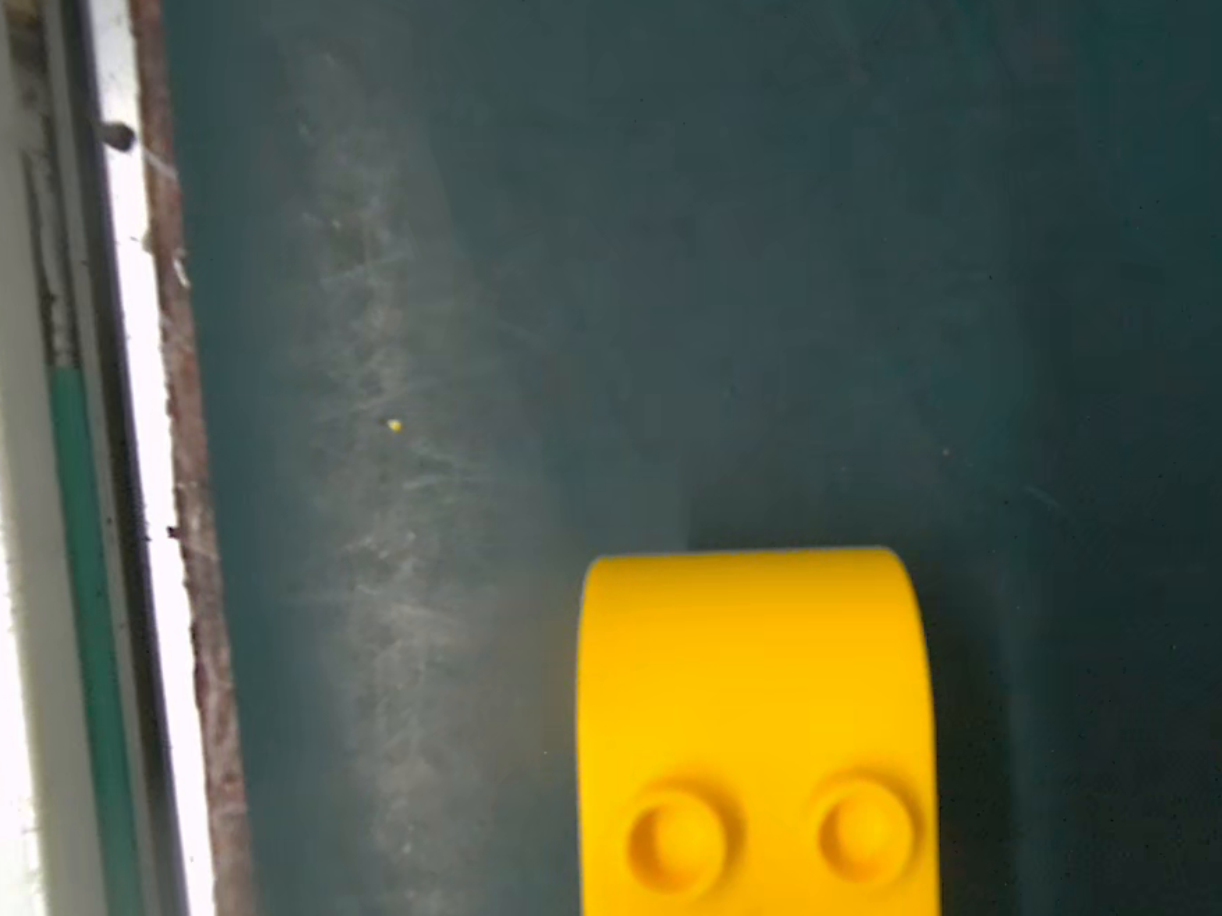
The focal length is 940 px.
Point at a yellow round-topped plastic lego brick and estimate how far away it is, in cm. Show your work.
Position in the image: (762, 874)
Edge pixels: (582, 895), (936, 885)
Apparent size = √((936 - 582)² + (895 - 885)²) = 354 px
Physical size ≈ 3.2 cm
Distance = focal length · physical size / apparent size = 940 · 3.2 / 354 = 8.5 cm
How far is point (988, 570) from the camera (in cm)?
12.4
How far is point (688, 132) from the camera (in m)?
0.121
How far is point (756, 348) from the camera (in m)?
0.122
